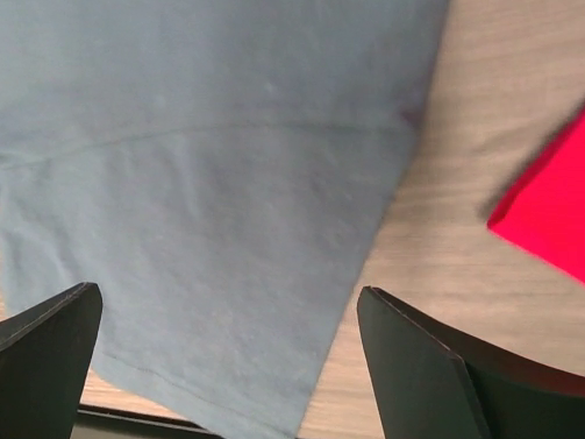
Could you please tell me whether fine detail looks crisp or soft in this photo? It looks rather soft, with the fabric and the surface beneath it slightly blurred.
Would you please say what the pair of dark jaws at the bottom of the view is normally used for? They are normally used for gripping and picking up objects.
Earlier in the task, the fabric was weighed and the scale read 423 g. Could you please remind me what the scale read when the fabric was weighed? The scale read 423 g.
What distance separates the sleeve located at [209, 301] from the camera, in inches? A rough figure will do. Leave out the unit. 9
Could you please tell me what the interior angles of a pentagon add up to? The interior angles of a pentagon add up to 540 degrees.
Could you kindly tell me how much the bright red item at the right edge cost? I'm sorry, but I can't tell its price from a photo.
